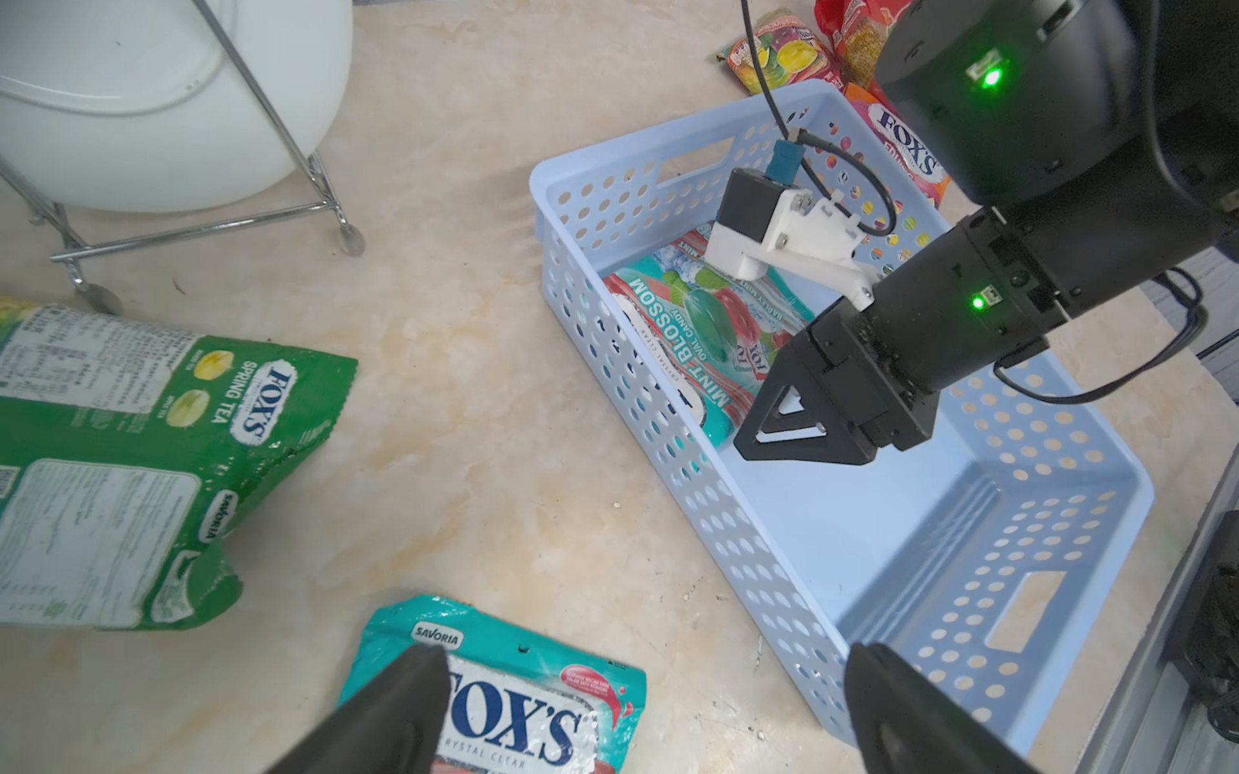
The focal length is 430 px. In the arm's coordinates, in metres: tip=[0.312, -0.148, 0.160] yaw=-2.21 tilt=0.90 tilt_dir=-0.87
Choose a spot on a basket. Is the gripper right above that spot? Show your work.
Basket: pixel (669, 430)
Where the gripper would land: (558, 625)
Gap right in the image ≈ 0.042 m
Gap up in the image ≈ 0.084 m
Image right, in the arm's axes = (cos(yaw), sin(yaw)) = (cos(-2.21), sin(-2.21)) = (-0.597, -0.803)
Image up, in the arm's axes = (-sin(yaw), cos(yaw)) = (0.803, -0.597)
Move = gap right * image right + gap up * image up = 0.042 * (-0.597, -0.803) + 0.084 * (0.803, -0.597) = (0.042, -0.084) m
New position = tip + move = (0.312, -0.148) + (0.042, -0.084) = (0.354, -0.232) m
Length of the move = sqrt(0.042^2 + (-0.084)^2) = 0.094 m
Lined up (within 0.02 m)? 0.094 >= 0.02, so no
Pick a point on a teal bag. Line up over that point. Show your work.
Teal bag: pixel (517, 711)
Where the gripper would land: (558, 625)
Gap right in the image ≈ -0.019 m
Gap up in the image ≈ -0.032 m
Image right, in the arm's axes = (cos(yaw), sin(yaw)) = (cos(-2.21), sin(-2.21)) = (-0.597, -0.803)
Image up, in the arm's axes = (-sin(yaw), cos(yaw)) = (0.803, -0.597)
Move = gap right * image right + gap up * image up = -0.019 * (-0.597, -0.803) + (-0.032) * (0.803, -0.597) = (-0.014, 0.034) m
New position = tip + move = (0.312, -0.148) + (-0.014, 0.034) = (0.298, -0.114) m
Length of the move = sqrt((-0.014)^2 + 0.034^2) = 0.037 m
Lined up to begin with (within 0.02 m)? 0.037 >= 0.02, so no
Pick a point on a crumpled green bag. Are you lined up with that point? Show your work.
Crumpled green bag: pixel (133, 436)
Where the gripper would land: (558, 625)
Gap right in the image ≈ -0.189 m
Gap up in the image ≈ 0.073 m
Image right, in the arm's axes = (cos(yaw), sin(yaw)) = (cos(-2.21), sin(-2.21)) = (-0.597, -0.803)
Image up, in the arm's axes = (-sin(yaw), cos(yaw)) = (0.803, -0.597)
Move = gap right * image right + gap up * image up = -0.189 * (-0.597, -0.803) + 0.073 * (0.803, -0.597) = (0.171, 0.108) m
New position = tip + move = (0.312, -0.148) + (0.171, 0.108) = (0.483, -0.040) m
Length of the move = sqrt(0.171^2 + 0.108^2) = 0.202 m
Lined up (within 0.02 m)? 0.202 >= 0.02, so no
